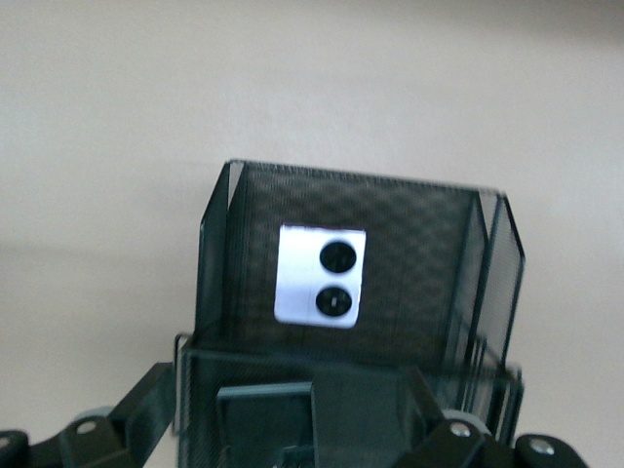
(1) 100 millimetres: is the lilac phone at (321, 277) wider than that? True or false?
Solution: false
